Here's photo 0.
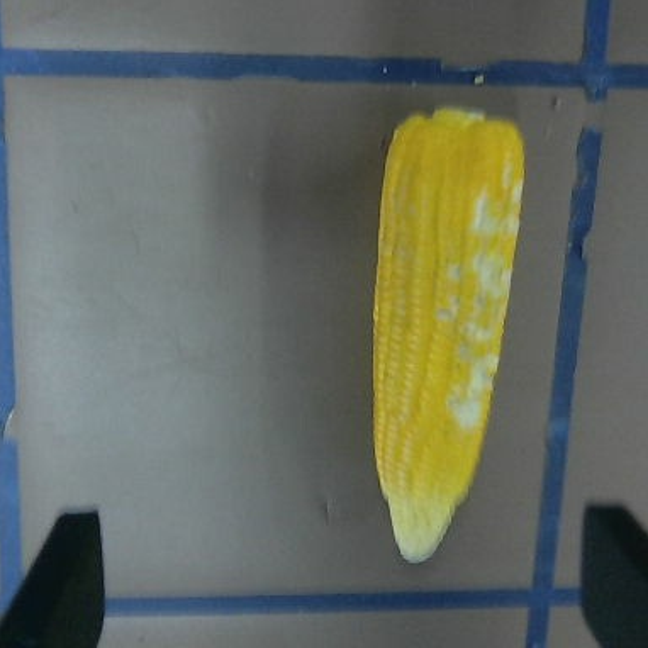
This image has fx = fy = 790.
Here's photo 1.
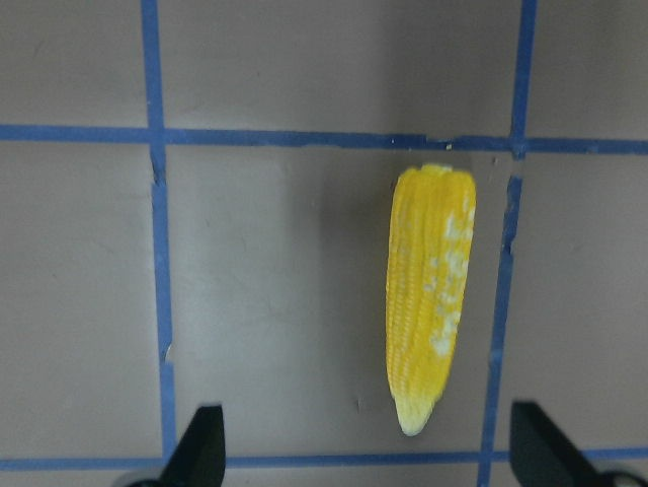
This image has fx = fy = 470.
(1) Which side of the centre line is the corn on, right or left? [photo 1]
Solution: Right
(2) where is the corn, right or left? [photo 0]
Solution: Right
